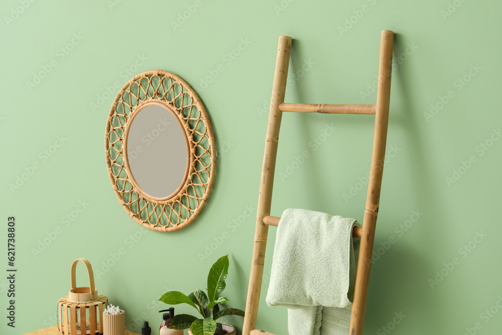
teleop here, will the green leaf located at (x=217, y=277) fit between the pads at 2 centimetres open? no
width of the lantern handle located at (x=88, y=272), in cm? approximately 8.4 centimetres
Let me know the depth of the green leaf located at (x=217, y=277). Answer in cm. approximately 219.3 centimetres
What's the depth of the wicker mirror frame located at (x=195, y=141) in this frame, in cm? approximately 231.7 centimetres
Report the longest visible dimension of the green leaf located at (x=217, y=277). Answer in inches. approximately 5.8 inches
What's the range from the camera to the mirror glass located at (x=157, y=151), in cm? approximately 240.9 centimetres
